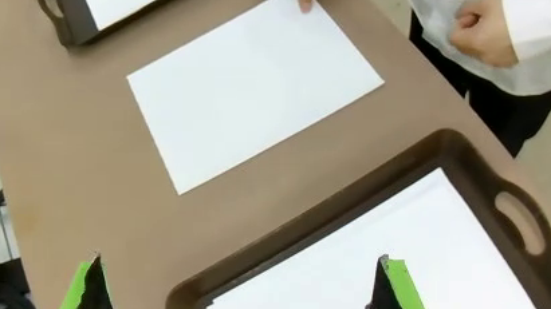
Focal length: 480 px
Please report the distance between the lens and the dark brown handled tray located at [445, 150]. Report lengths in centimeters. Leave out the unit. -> 52.2
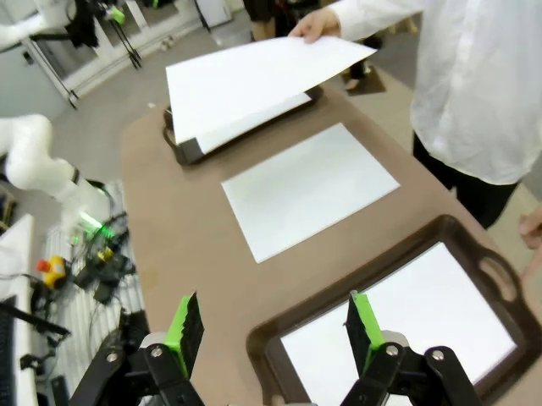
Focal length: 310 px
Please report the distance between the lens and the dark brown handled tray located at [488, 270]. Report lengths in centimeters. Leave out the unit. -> 38.6
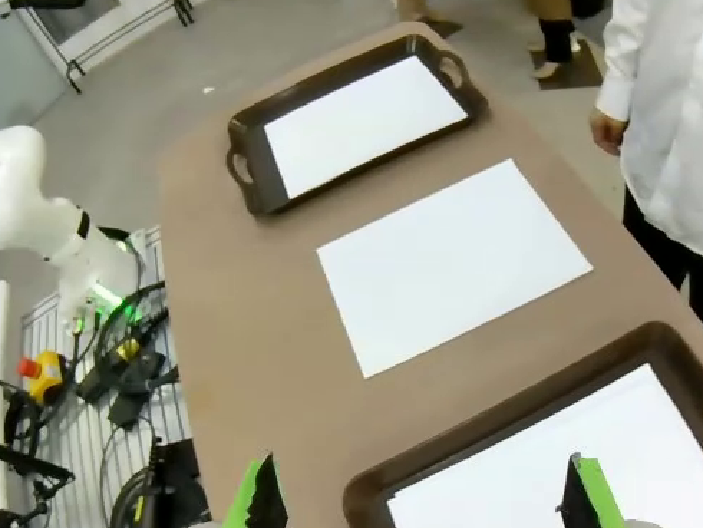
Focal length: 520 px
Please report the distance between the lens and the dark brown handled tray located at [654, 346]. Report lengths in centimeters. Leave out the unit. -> 51.1
